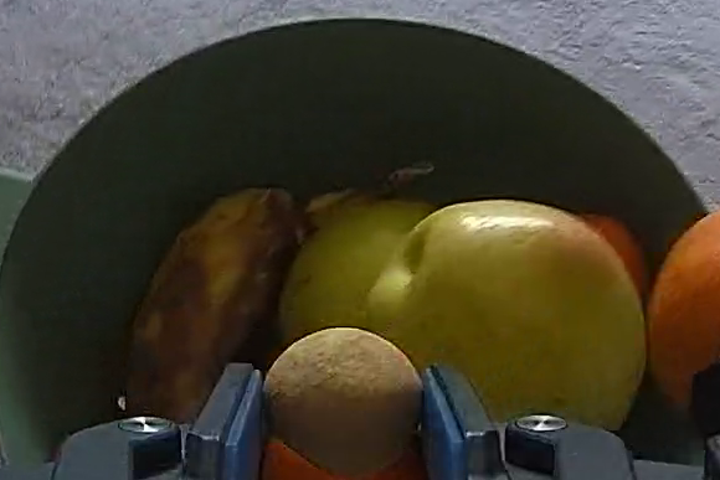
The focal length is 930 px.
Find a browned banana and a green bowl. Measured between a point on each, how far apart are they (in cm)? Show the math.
Browned banana: pixel (219, 282), depth ≈ 27.4 cm
Green bowl: pixel (315, 108), depth ≈ 28.7 cm
Difference across the image ≈ 6.0 cm
Depth difference = 28.7 - 27.4 = 1.3 cm
Straight-line distance = sqrt(difference across the image^2 + depth difference^2) = sqrt(6.0^2 + 1.3^2) = 6.1 cm
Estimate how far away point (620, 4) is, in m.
0.401
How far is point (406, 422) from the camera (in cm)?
14.1
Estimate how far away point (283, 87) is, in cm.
28.2
